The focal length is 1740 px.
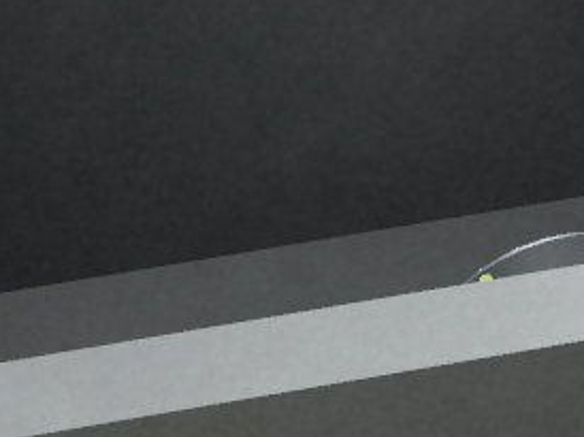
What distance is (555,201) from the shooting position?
0.589m

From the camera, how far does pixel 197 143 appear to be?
541 mm

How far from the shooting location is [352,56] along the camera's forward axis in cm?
53.4

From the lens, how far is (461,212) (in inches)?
22.93

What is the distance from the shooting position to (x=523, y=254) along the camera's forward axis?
450 millimetres
